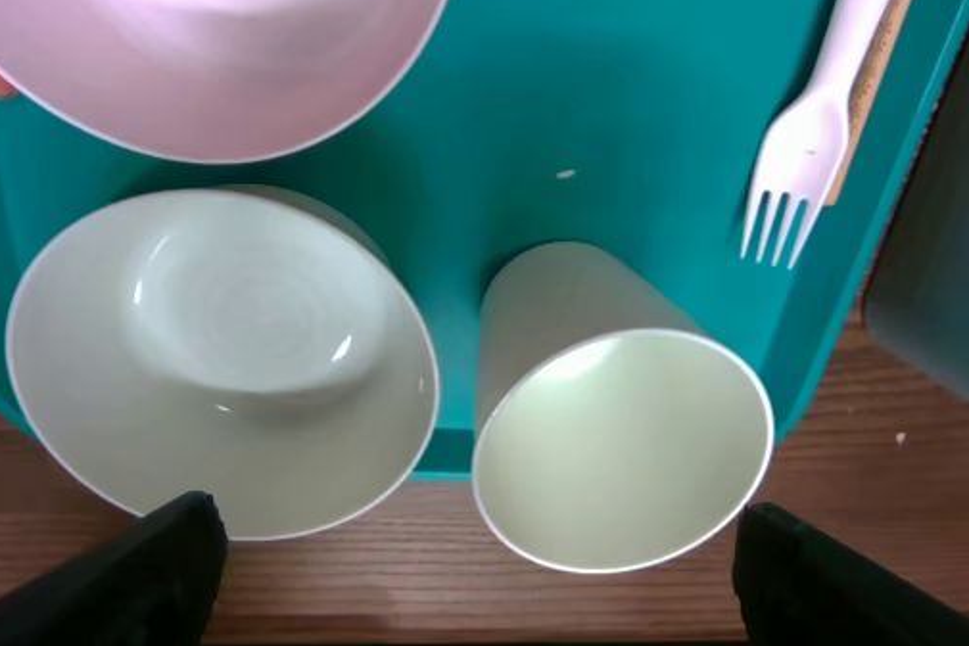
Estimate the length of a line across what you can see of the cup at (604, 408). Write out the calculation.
True span ≈ 7.2 cm
Edge pixels: (478, 401), (771, 419)
Apparent span = √((771 − 478)² + (419 − 401)²) = 294 px
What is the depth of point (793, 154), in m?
0.204
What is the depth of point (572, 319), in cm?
15.2
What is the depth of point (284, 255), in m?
0.208
